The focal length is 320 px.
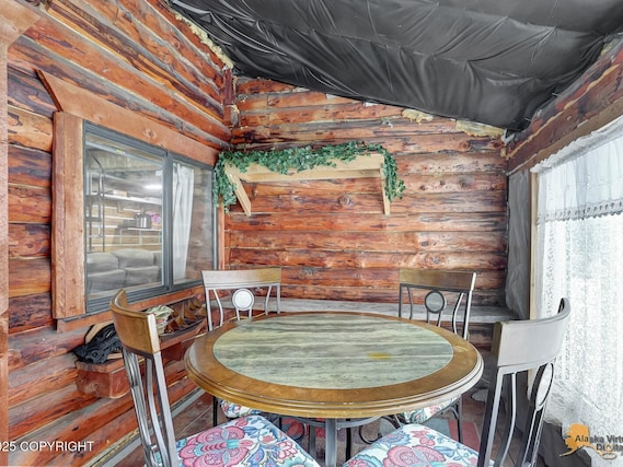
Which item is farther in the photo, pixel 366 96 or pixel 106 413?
pixel 366 96

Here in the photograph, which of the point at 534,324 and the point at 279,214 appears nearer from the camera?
the point at 534,324

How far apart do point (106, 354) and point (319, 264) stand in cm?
194

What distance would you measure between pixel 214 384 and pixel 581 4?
6.76 ft

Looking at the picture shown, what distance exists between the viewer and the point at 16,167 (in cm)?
164

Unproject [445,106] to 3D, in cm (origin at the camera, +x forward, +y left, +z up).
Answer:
(268, -115, 109)

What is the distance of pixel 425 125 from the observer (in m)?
2.99

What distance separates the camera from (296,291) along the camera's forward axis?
3.37 m

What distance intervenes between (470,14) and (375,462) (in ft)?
6.59

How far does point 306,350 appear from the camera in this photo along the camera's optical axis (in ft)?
4.38

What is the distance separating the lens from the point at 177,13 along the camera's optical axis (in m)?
2.69

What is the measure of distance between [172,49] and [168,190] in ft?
3.81

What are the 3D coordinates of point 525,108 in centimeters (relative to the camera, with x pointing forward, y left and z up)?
(223, -154, 90)

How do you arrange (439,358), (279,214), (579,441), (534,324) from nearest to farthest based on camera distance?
(534,324), (439,358), (579,441), (279,214)

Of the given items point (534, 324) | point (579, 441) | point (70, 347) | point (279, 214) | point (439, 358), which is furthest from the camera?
point (279, 214)

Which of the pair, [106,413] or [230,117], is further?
[230,117]

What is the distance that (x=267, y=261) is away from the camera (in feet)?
11.4

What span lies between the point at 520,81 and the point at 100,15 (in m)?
2.65

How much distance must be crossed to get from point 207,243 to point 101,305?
1.38 meters

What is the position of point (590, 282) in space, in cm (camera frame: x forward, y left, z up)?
(158, -144, -25)

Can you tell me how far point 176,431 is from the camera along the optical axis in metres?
2.41

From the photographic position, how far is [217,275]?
7.19 feet

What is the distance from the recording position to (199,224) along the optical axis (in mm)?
3252
